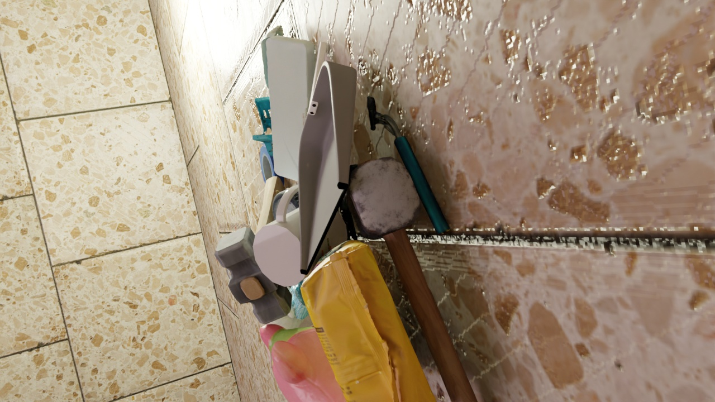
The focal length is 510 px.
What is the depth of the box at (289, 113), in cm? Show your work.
Endpoints: (280, 26), (292, 179)
Real size ≈ 21.5 cm
Size in pixels = √((292 - 280)² + (179 - 26)²) = 153 px
Distance = focal length × real size / size in pixels = 510 × 21.5 / 153 = 71.7 cm
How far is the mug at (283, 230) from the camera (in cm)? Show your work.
Endpoints: (286, 190), (292, 285)
Real size ≈ 11.3 cm
Size in pixels = √((292 - 286)² + (285 - 190)²) = 95 px
Distance = focal length × real size / size in pixels = 510 × 11.3 / 95 = 60.7 cm
